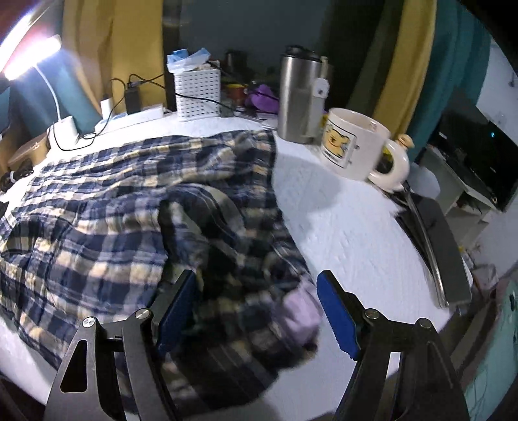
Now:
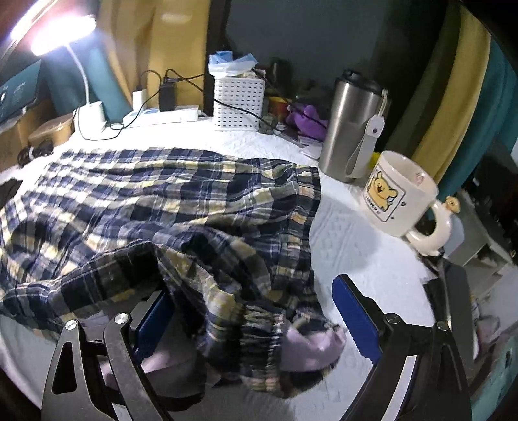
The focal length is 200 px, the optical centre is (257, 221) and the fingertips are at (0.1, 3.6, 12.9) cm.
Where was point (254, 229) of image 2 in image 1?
[223, 182]
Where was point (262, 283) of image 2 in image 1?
[236, 224]
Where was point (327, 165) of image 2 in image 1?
[285, 132]
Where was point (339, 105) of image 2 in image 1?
[285, 76]
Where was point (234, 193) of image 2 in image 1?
[202, 159]
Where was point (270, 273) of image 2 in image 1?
[242, 214]
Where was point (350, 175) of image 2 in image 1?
[306, 135]
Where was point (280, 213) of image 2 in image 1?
[243, 165]
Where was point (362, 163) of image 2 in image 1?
[315, 122]
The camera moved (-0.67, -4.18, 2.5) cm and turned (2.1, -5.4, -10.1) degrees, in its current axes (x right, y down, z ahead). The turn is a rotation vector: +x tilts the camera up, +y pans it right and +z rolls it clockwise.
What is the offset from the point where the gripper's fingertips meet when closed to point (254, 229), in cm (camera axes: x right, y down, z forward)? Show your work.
Match in image 1: (223, 182)
Lens distortion: small
Without the rotation = (223, 182) rotated by (-2.1, 5.4, 10.1) degrees = (249, 186)
Shift in y = 186 − 229 = -43 px
Pixels from centre = 186 − 221 = -35 px
Depth = (focal length × move down − pixels from centre × move ahead) / shift = (200 × (-4.18) − (-35) × 2.5) / (-43) = (-836 − (-87.5)) / (-43) = -748.5 / (-43) = 17.4 cm
Right of the camera = (x − centre x) × depth / focal length = (254 − 257) × 17.4 / 200 = -0.3 cm
Down from the camera = (y − centre y) × depth / focal length = (229 − 221) × 17.4 / 200 = 0.7 cm
From the fingertips = (right, down, depth) − fingertips = (-0.3, 0.7, 17.4) − (0.1, 3.6, 12.9) = (-0.4, -2.9, 4.5) cm
Between the fingers? no
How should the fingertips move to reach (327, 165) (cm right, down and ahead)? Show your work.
Match in image 1: (285, 132)
Lens distortion: too large to triangulate
Depth by eye ≈ 29.1 cm
Right of the camera ≈ 11.0 cm
Down from the camera ≈ -8.7 cm
From the fingertips = (right, down, depth) − fingertips = (11.0, -8.7, 29.1) − (0.1, 3.6, 12.9) = (10.9, -12.3, 16.2) cm
Between the fingers? no
